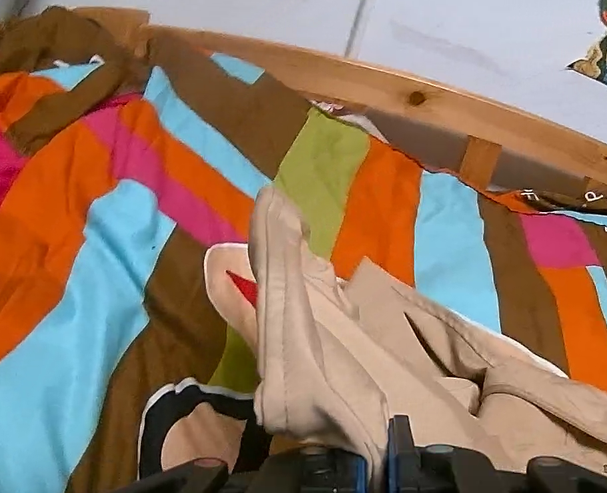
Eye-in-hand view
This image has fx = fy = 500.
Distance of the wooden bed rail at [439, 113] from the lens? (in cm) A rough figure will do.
61
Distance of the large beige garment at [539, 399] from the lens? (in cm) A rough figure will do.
32
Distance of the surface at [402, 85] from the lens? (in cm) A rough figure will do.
61
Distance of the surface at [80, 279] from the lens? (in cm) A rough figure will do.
27
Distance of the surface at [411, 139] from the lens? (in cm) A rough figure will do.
63
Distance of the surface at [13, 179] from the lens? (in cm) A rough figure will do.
30
